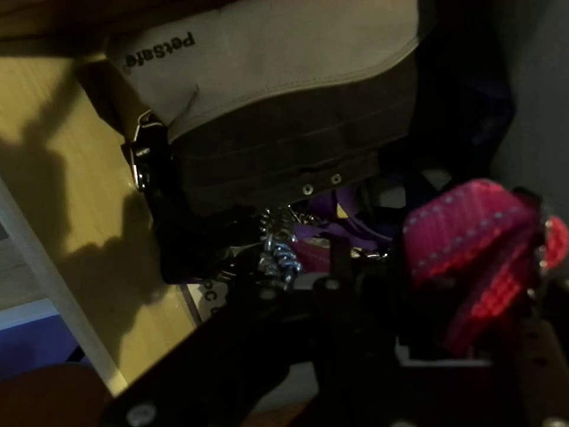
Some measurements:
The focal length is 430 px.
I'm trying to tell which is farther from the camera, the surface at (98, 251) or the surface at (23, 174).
The surface at (98, 251).
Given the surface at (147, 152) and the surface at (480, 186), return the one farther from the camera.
The surface at (147, 152).
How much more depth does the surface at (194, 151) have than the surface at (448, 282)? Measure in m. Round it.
Roughly 0.16 metres.
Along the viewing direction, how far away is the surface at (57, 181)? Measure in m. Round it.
Roughly 0.24 metres.
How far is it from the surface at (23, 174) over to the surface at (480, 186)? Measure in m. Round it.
Roughly 0.21 metres.
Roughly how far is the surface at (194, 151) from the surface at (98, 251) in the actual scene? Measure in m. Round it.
Roughly 0.08 metres.
